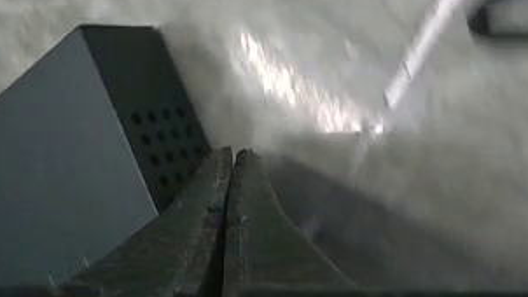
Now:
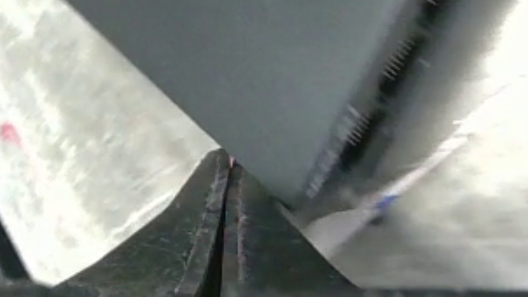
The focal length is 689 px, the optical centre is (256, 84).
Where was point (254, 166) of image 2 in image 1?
moved
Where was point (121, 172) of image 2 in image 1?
out of view
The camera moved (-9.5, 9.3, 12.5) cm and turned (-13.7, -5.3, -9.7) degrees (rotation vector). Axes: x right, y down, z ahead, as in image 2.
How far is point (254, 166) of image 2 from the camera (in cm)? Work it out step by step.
Same point in image 1: it moved, so can't triangulate
Depth by eye: about 12.7 cm
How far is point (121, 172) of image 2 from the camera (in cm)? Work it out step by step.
Same point in image 1: out of view, so can't triangulate
Depth by eye: about 18.4 cm
